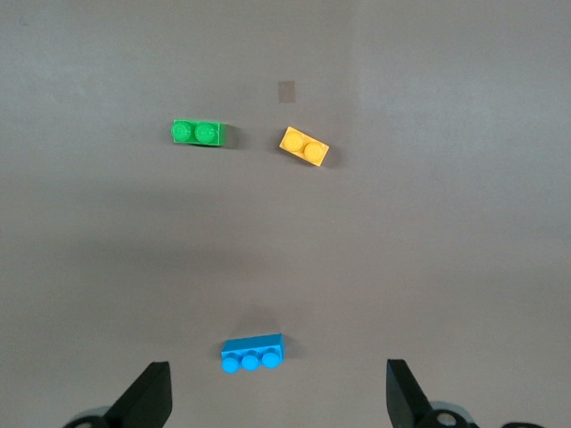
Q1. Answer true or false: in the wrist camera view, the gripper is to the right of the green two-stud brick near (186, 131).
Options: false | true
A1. true

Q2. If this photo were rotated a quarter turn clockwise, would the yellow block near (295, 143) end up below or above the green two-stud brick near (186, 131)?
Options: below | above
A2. below

